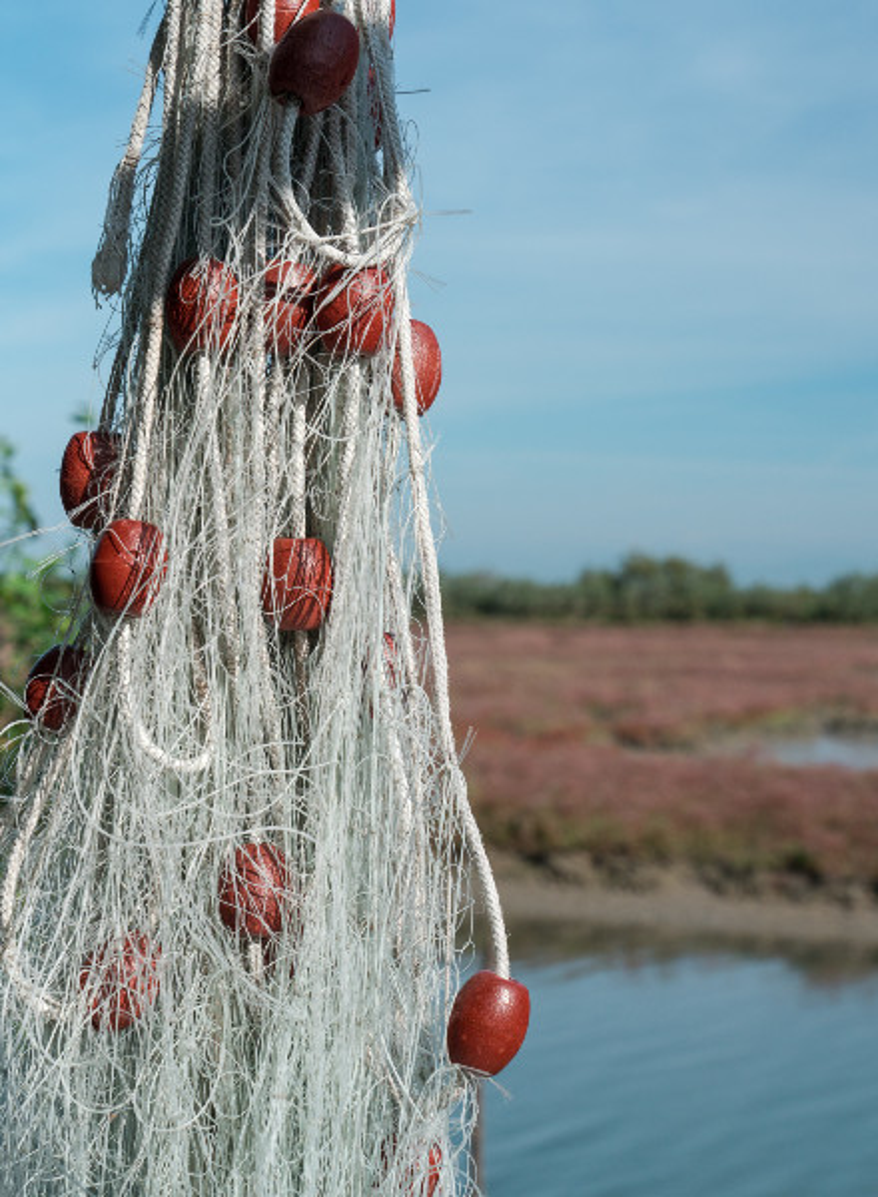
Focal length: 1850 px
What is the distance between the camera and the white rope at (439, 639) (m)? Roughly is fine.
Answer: 1.12m.
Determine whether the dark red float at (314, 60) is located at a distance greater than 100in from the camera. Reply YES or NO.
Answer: NO.
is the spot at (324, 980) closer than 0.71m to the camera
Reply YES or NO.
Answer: NO.
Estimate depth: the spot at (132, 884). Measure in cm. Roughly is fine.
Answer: 112cm.
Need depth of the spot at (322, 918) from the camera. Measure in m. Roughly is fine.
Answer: 1.09m.
